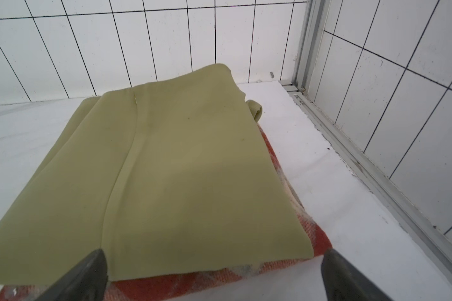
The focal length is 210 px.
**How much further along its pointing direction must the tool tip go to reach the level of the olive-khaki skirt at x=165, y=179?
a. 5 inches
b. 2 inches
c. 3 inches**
c. 3 inches

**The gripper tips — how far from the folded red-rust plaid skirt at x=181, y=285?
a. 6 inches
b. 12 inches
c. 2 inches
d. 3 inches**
d. 3 inches

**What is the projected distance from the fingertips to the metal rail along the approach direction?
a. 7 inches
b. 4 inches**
a. 7 inches

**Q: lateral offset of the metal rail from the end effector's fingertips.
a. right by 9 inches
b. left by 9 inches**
a. right by 9 inches

